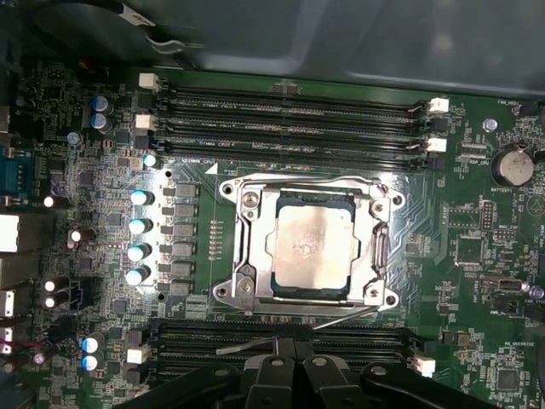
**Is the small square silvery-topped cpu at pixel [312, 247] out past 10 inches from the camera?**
No.

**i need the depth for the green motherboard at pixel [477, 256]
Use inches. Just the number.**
7.7

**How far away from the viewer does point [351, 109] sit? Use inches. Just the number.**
7.3

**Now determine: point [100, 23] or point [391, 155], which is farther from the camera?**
point [391, 155]

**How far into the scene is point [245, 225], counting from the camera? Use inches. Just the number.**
7.1

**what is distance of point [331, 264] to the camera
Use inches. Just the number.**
7.1

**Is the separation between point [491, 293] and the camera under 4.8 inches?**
No.

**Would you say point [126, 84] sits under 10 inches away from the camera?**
Yes.

